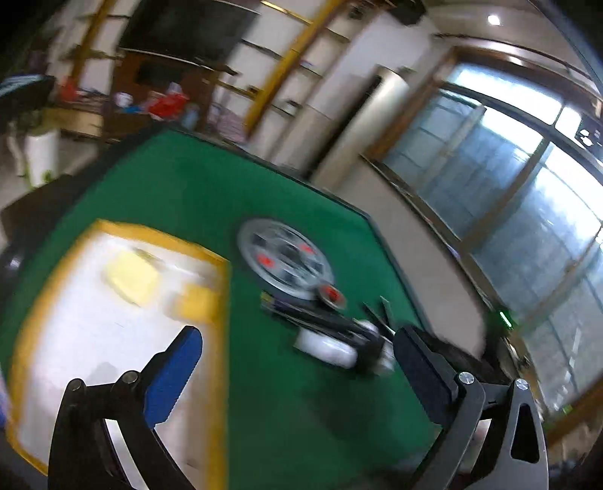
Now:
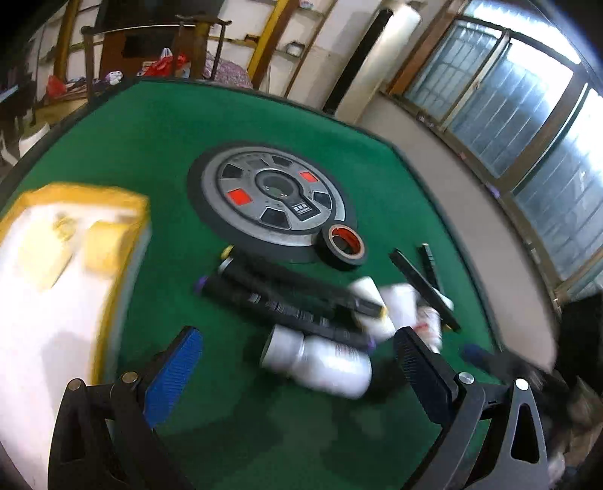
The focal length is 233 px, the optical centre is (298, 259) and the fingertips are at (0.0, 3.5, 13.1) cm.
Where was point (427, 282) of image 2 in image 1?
[384, 324]
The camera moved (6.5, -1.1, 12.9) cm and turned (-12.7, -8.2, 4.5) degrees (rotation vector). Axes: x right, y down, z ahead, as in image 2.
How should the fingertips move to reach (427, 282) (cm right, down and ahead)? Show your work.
Match in image 1: (384, 324)
Lens distortion: too large to triangulate
Estimated depth ≈ 22.5 cm
Right of the camera ≈ 14.1 cm
Down from the camera ≈ 2.5 cm
From the fingertips = (right, down, depth) - fingertips = (14.1, 2.5, 22.5) - (0.0, 3.5, 13.1) = (14.1, -1.0, 9.4) cm
Would closing now pinch that exact spot? no
